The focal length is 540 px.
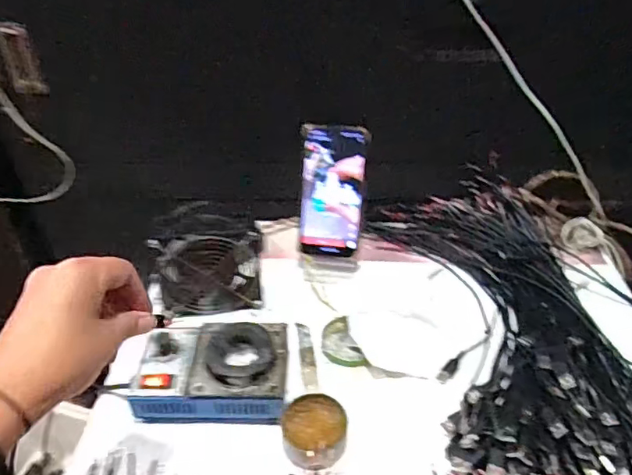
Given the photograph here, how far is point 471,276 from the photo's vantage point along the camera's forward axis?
687mm

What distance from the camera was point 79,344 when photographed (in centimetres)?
32.4

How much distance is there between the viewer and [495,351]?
0.588 meters

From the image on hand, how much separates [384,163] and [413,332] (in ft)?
0.921

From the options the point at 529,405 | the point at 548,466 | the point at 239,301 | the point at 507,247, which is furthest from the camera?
the point at 507,247

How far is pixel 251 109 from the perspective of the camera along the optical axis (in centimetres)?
80.2

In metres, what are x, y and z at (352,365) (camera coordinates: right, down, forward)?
(0.039, 0.138, 0.588)

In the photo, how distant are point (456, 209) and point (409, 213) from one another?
0.212 feet

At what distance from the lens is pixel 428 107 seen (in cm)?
75.8

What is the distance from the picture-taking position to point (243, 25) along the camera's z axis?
2.486 feet

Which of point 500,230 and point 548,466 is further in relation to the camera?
point 500,230

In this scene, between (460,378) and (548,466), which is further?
(460,378)

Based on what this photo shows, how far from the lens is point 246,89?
2.598 ft

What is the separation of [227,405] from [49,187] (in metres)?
0.436

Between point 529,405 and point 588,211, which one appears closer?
point 529,405

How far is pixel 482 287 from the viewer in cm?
67.4

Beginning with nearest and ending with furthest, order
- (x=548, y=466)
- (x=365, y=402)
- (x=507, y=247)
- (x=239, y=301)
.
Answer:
(x=548, y=466) → (x=365, y=402) → (x=239, y=301) → (x=507, y=247)

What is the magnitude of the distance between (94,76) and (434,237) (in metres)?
0.512

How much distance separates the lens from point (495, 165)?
72.8 cm

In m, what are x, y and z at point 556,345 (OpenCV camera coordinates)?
(0.245, 0.110, 0.555)

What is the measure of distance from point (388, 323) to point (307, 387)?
0.113 m

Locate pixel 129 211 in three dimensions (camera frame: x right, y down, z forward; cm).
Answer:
(-28.0, -3.9, 81.8)

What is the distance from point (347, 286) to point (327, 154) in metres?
0.165
